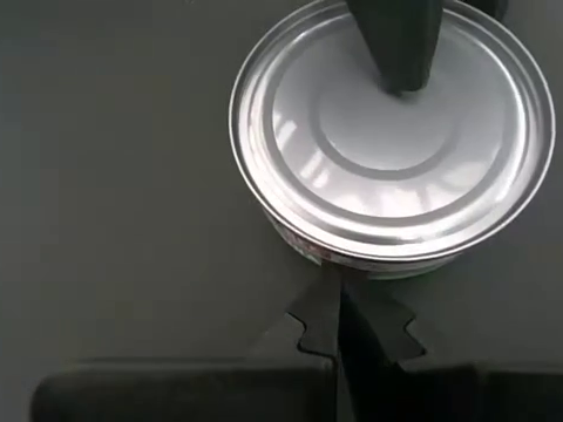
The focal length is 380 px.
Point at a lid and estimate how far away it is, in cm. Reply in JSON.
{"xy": [392, 176], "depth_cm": 9.8}
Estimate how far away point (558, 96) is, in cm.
14.4
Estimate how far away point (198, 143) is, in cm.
14.9
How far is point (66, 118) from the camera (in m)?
0.158
